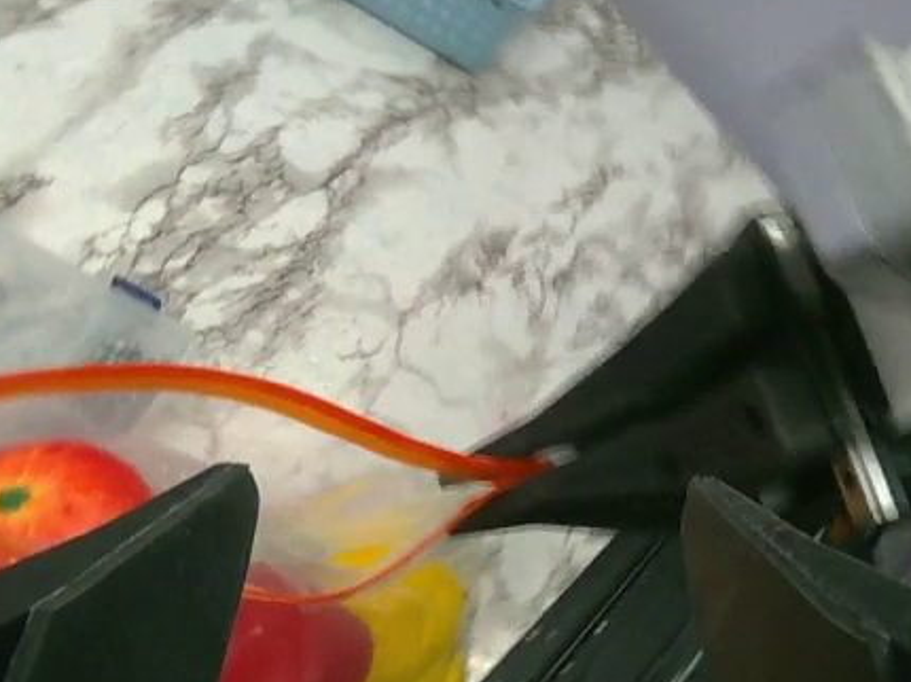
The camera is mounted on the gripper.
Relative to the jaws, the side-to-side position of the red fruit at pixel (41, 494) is 0.119 m to the left.
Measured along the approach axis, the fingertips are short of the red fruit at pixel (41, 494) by 0.043 m.
